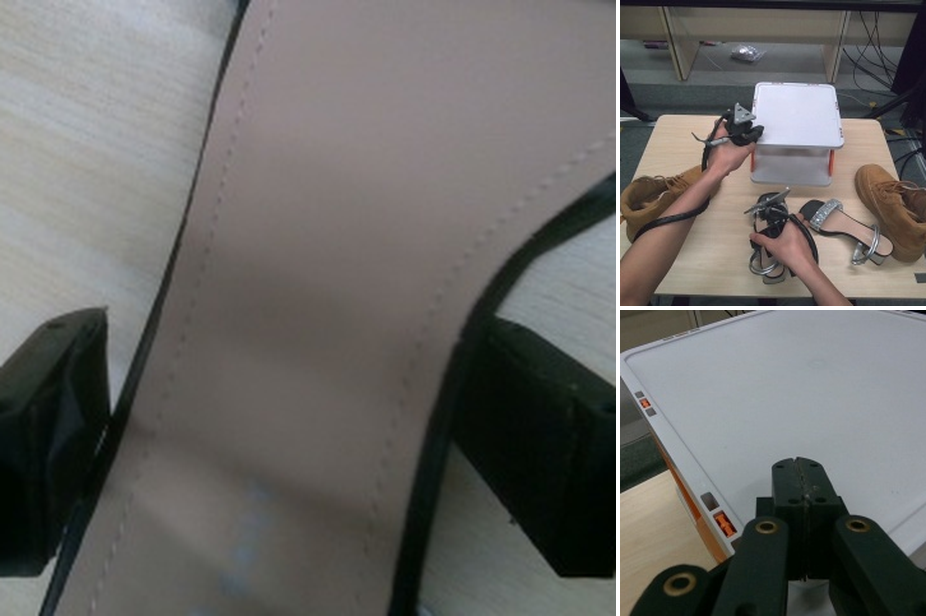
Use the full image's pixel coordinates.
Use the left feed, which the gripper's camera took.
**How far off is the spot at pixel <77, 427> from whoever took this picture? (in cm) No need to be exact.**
I'd say 8 cm.

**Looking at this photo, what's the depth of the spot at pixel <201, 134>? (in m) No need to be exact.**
It's 0.11 m away.

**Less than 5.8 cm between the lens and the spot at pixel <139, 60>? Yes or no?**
no

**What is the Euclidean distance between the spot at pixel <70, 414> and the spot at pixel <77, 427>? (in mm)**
It's about 3 mm.

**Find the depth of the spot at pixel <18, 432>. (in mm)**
It's about 61 mm away.

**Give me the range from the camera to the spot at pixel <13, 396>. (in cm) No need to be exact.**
The depth is 6 cm.

